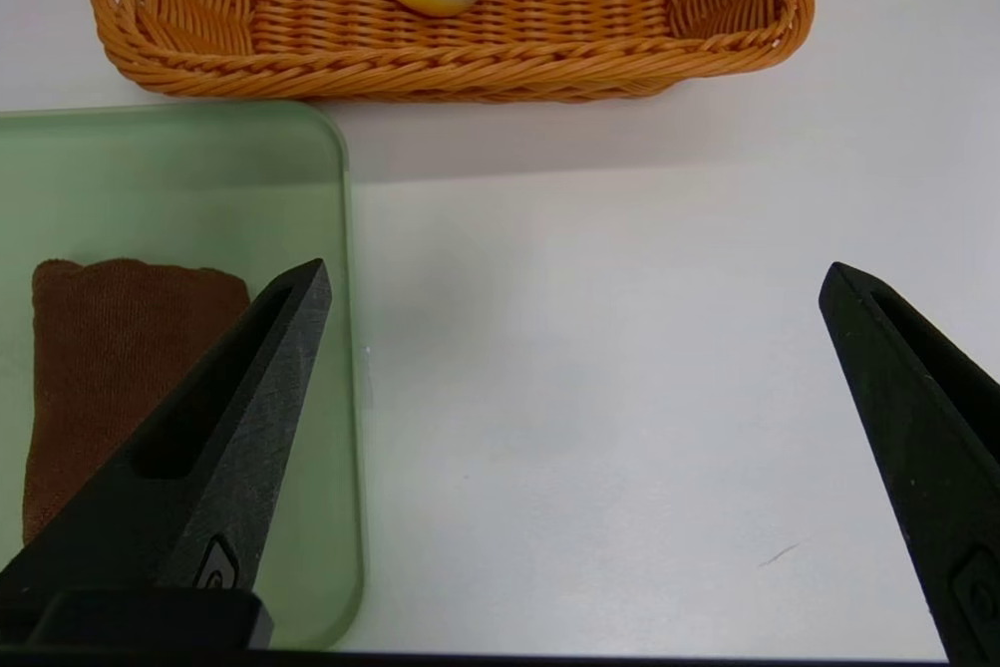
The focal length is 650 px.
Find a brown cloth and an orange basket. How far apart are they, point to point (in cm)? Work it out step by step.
Brown cloth: at (133, 316), depth ≈ 25.6 cm
Orange basket: at (229, 22), depth ≈ 31.8 cm
Offset across the image ≈ 14.6 cm
Depth offset = 31.8 − 25.6 = 6.2 cm
Total distance = √(offset across the image² + depth offset²) = √(14.6² + 6.2²) = 15.9 cm
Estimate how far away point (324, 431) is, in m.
0.312
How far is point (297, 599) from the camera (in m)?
0.297
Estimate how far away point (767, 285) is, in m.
0.345
